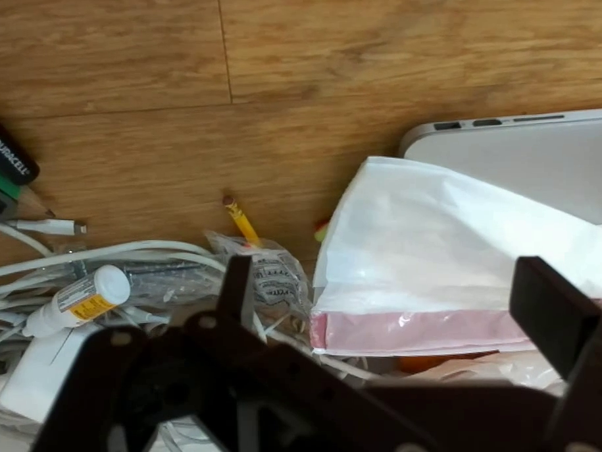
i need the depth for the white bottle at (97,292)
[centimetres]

27.1

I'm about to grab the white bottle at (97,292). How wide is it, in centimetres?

2.3

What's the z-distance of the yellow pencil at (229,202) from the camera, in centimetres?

26.5

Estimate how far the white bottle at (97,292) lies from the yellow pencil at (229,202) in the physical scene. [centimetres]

9.0

